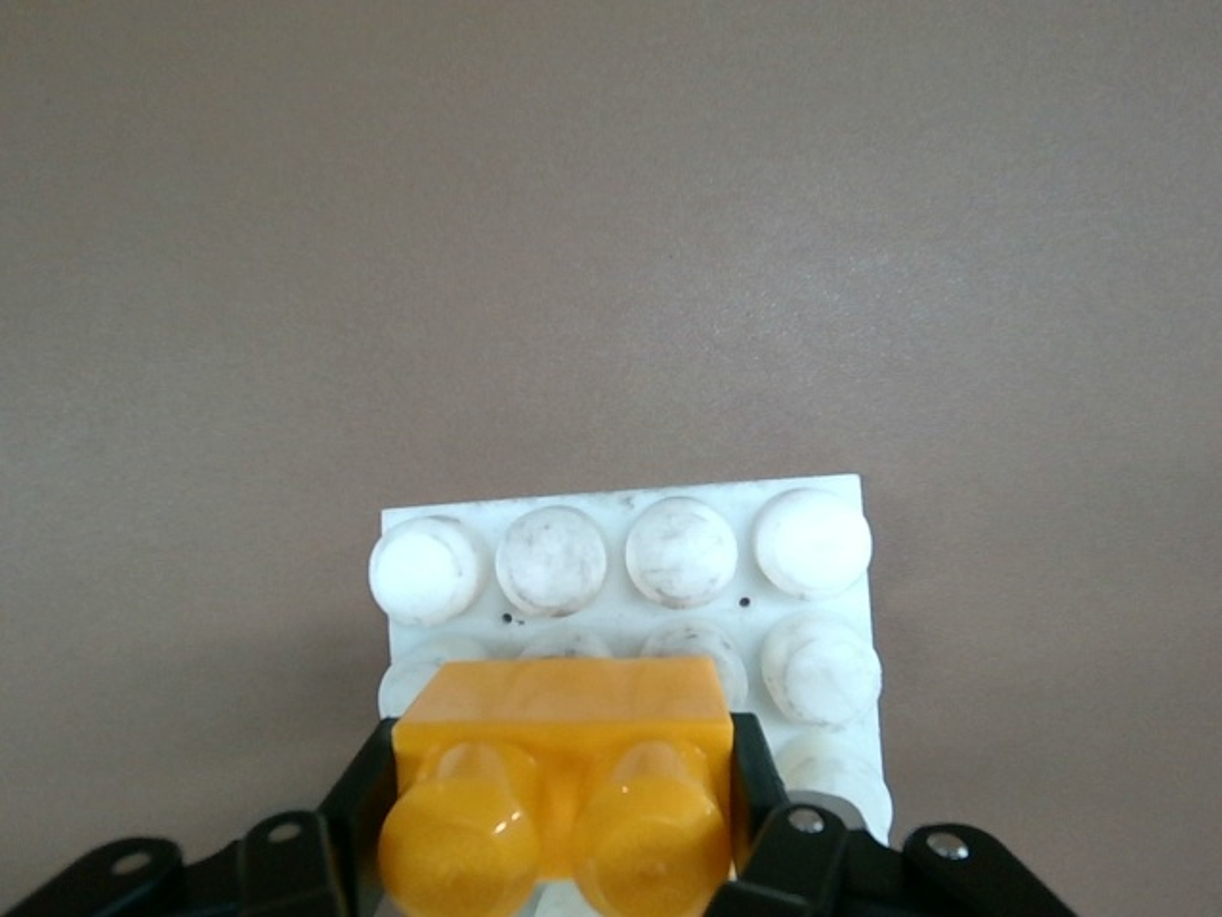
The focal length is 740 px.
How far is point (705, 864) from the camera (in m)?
0.12
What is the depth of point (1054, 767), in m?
0.20
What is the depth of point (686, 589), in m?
0.18
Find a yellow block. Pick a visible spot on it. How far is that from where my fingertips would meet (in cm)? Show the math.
Where the fingertips would meet: at (570, 746), depth ≈ 16.4 cm
Yellow block: at (548, 768), depth ≈ 13.3 cm
Forward = object depth - fingertip depth = 13.3 - 16.4 = -3.1 cm
Right of the fingertips ≈ -0.2 cm
Down from the fingertips ≈ -0.8 cm
Total distance = sqrt(forward^2 + right^2 + down^2) = sqrt((-3.1)^2 + (-0.2)^2 + (-0.8)^2) = 3.2 cm
